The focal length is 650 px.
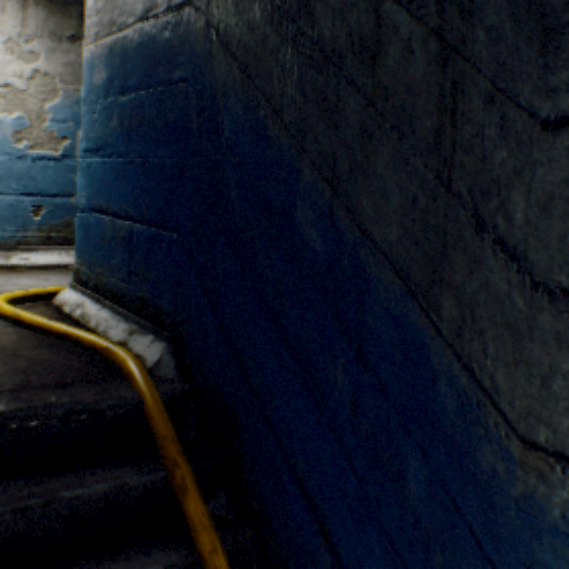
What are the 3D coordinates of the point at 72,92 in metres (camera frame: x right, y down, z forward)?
(-1.86, -1.71, 5.64)

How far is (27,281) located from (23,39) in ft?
6.81

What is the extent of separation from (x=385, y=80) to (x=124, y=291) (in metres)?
2.05

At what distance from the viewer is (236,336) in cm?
240

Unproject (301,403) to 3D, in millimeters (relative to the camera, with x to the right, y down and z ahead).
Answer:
(58, 359, 2075)

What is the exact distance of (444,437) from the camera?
1588 mm

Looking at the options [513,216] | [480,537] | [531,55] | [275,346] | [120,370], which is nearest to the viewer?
[531,55]

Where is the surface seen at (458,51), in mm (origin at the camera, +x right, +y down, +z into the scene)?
(407, -547, 1458)

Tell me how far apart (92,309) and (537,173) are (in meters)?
2.81

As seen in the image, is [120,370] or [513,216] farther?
[120,370]

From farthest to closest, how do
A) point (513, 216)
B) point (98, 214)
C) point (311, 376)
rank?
point (98, 214) → point (311, 376) → point (513, 216)

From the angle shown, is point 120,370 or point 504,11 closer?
point 504,11

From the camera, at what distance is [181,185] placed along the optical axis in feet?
9.03

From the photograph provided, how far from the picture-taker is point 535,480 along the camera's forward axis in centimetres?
138

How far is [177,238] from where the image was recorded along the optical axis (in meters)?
2.80

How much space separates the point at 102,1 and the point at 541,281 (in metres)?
3.14

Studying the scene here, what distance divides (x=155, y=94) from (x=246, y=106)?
2.81ft

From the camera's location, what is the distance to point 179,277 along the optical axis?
9.16 ft

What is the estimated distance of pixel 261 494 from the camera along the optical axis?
2297 millimetres

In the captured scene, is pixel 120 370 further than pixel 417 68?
Yes

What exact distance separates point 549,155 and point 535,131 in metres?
0.06

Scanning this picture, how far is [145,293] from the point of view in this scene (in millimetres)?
3112

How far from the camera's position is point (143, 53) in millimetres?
3077
